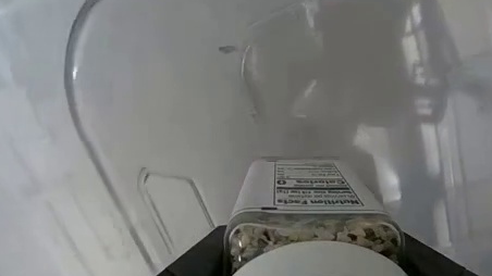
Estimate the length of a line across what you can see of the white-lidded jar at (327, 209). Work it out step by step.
True size ≈ 3.9 cm
Edge pixels: (232, 216), (382, 206)
Size in pixels = √((382 − 232)² + (216 − 206)²) = 150 px
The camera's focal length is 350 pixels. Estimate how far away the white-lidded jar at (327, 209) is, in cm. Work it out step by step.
Distance from the camera = focal length × true size / size in pixels = 350 × 3.9 / 150 = 9.1 cm
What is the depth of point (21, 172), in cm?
24.0
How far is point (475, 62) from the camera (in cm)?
16.8
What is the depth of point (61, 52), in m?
0.20
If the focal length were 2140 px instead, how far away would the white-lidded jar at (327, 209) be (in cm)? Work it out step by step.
Distance from the camera = focal length × true size / size in pixels = 2140 × 3.9 / 150 = 55.6 cm
